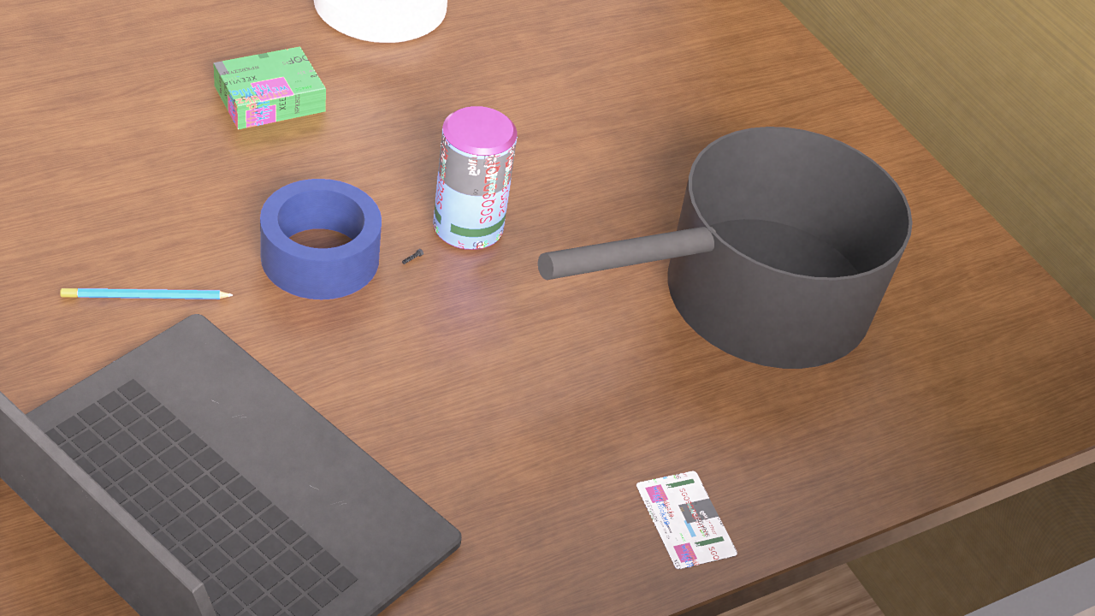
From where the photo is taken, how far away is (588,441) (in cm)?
123.4

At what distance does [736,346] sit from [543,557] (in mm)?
286

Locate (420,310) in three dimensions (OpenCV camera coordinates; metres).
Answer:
(-0.112, 0.002, 1.314)

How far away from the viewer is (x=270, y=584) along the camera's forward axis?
108.5 centimetres

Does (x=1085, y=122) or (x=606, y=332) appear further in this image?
(x=1085, y=122)

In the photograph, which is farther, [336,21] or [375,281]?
[336,21]

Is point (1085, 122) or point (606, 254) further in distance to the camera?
point (1085, 122)

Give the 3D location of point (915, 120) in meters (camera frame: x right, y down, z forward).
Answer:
(0.409, -0.208, 1.651)

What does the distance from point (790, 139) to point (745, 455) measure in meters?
0.32

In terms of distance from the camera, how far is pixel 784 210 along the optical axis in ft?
4.72

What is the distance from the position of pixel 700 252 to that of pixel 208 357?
42.1 centimetres

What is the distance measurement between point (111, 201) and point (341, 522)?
1.383 feet

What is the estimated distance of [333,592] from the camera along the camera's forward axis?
1.09 metres

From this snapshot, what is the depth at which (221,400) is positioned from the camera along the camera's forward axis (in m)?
1.20

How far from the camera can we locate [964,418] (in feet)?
4.29

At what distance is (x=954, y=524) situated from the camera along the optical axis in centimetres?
177.7

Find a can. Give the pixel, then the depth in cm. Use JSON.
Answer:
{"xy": [474, 177], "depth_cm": 130.7}

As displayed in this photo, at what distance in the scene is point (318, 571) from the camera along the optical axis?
1099 mm
